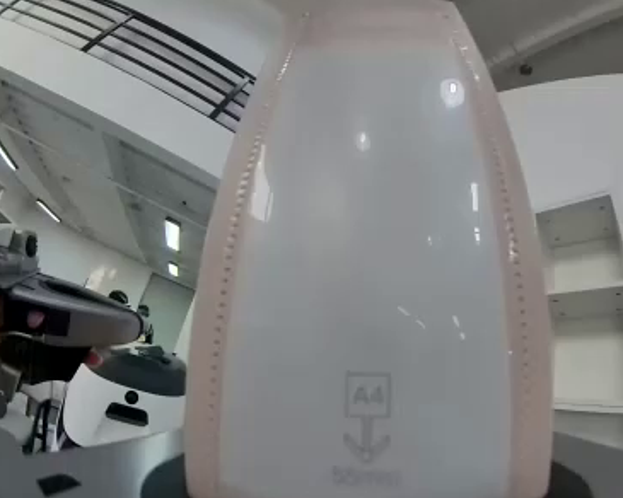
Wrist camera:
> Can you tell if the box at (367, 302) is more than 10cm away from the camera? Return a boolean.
False
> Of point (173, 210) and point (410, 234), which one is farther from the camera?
Checking point (410, 234) against point (173, 210), the farther from the camera turns out to be point (173, 210).
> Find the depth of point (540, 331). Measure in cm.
The distance between the lens and point (540, 331) is 5.0cm.
